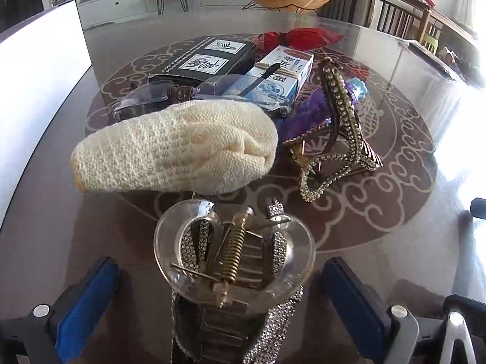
**Please work out how wide the cream knitted pouch near [178, 153] is. Answer in a sentence.**
My estimate is 0.041 meters.

**Work out how far the cream knitted pouch near [178, 153] is from the camera's viewpoint. Answer in a sentence.**
I'd estimate 0.095 meters.

**need distance the black box near [209, 59] to the rhinestone bow near [233, 271]
Tell me briefly.**
~0.162 meters

**closest to cam between the dark round table near [41, 217] and the blue-white carton near [277, 75]? Answer in a sentence.**
Pretty sure it's the dark round table.

**Which is farther away in this picture, the black box near [209, 59] or the rhinestone bow near [233, 271]? Answer in a sentence.**
The black box is further away.

